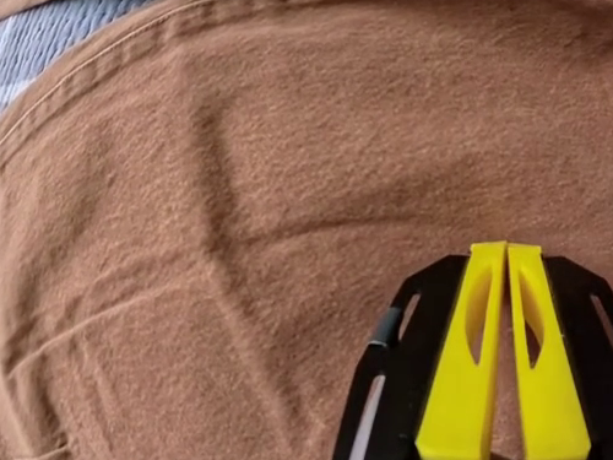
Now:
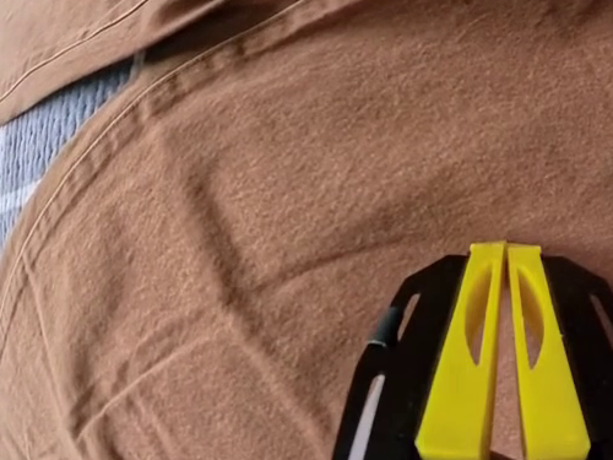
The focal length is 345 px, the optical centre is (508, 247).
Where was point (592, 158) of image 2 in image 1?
[599, 177]
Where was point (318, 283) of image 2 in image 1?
[315, 248]
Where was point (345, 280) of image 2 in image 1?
[345, 249]
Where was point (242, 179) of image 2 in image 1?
[257, 122]
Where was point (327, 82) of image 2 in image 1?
[365, 50]
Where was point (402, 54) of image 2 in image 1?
[441, 42]
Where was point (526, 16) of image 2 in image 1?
[559, 35]
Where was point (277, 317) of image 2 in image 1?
[264, 276]
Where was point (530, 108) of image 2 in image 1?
[550, 119]
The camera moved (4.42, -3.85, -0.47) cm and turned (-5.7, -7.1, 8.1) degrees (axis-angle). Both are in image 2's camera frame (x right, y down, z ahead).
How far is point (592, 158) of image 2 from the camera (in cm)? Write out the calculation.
In image 1: (599, 177)
Lens distortion: small
With the camera's turn undone = (599, 177) rotated by (5.7, 7.1, -8.1) degrees = (635, 121)
Parallax in x = 635 − 592 = 43 px
Pixels from centre = 635 − 508 = 127 px
Depth = (focal length × move right − pixels from centre × move ahead) ÷ parallax = (345 × 4.42 − 127 × (-0.47)) ÷ 43 = (1524.9 − (-59.69)) ÷ 43 = 1584.59 ÷ 43 = 36.9 cm
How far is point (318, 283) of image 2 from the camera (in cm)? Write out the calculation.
In image 1: (315, 248)
Lens distortion: too large to triangulate
Estimated depth ≈ 27.8 cm
